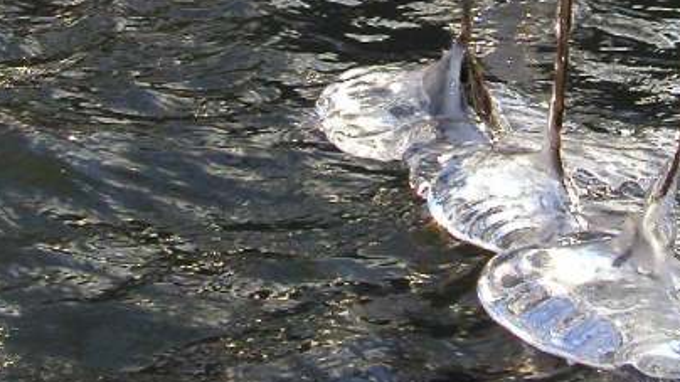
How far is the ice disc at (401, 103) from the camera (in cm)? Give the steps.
Opposite edges: (319, 128), (464, 93)
Real size ≈ 28.2 cm
Size in pixels = sqrt((464 - 319)^2 + (128 - 93)^2) = 149 px
Focal length ≈ 2070 px
Depth = focal length * real size / size in pixels = 2070 * 28.2 / 149 = 391.8 cm
